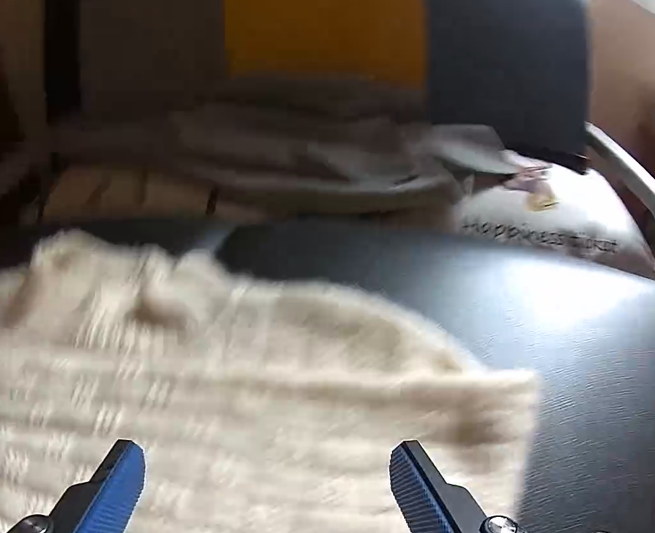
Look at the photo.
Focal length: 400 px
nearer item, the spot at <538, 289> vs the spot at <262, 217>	The spot at <538, 289>.
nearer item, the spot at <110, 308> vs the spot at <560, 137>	The spot at <110, 308>.
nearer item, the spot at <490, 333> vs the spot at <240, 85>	The spot at <490, 333>.
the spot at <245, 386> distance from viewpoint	17.5 centimeters.
